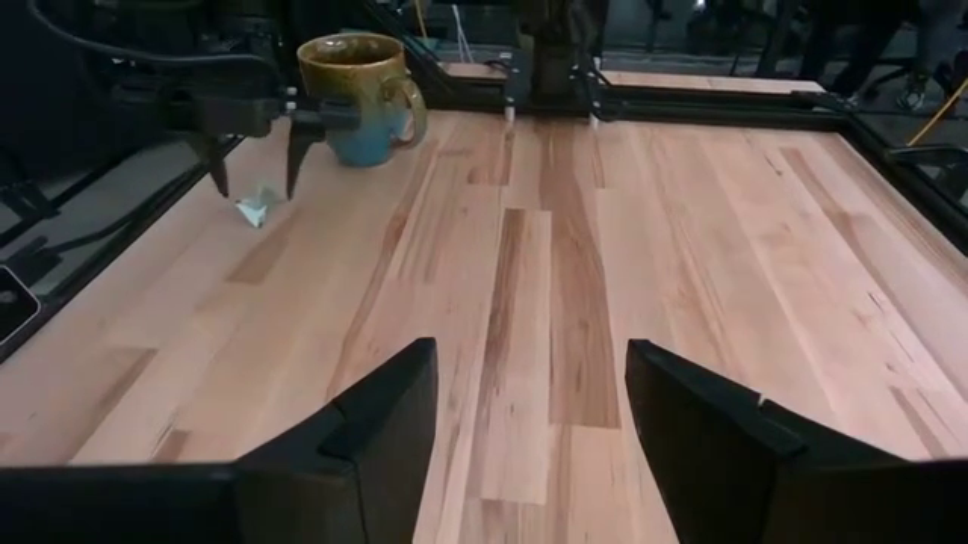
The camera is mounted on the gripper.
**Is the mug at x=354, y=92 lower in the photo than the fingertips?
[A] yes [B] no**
B

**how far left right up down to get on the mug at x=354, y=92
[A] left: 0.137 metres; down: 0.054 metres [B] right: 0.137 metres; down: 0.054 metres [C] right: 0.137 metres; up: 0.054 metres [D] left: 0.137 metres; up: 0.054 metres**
D

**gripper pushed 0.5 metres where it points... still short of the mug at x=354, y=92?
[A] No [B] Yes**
A

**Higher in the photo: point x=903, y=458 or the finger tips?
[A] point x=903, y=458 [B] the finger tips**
B

